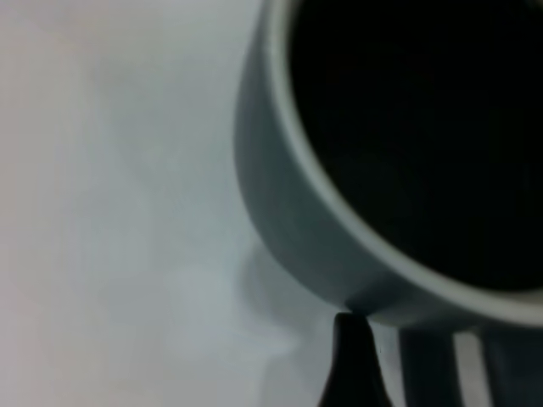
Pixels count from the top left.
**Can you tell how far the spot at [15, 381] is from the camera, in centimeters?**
about 15.5 centimeters

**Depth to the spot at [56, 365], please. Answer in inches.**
about 6.2 inches

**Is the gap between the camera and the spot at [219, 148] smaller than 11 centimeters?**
no

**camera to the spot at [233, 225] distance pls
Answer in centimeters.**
about 16.8 centimeters

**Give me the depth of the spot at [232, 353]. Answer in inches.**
about 6.4 inches

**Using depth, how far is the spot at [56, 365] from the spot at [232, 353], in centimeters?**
about 5.3 centimeters

